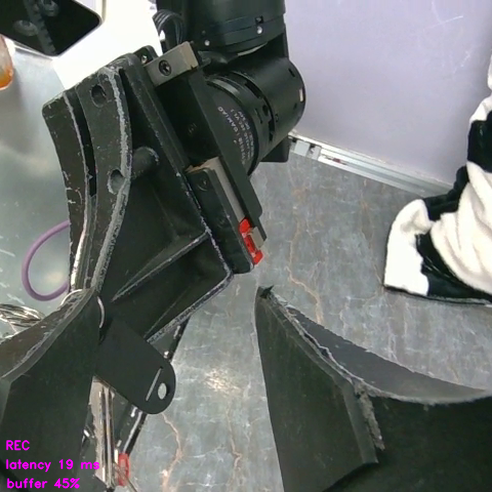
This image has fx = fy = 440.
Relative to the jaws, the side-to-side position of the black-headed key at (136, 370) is 0.6 in left.
